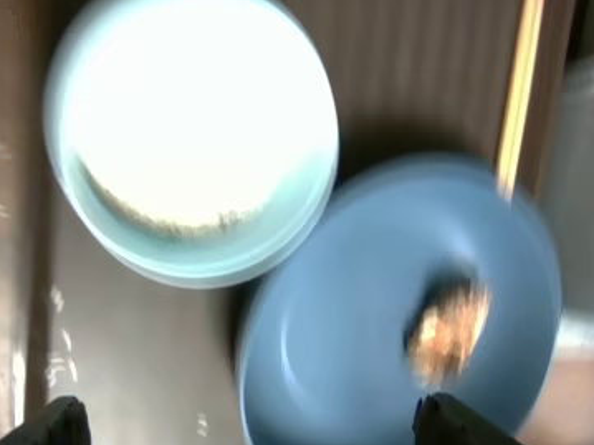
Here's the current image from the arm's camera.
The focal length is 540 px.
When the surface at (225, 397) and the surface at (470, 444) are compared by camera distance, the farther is the surface at (225, 397).
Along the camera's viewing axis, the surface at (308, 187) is 239 mm out.
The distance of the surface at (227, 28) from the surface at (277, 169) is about 64 mm.
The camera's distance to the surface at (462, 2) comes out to 310 mm.
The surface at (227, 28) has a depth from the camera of 213 mm.
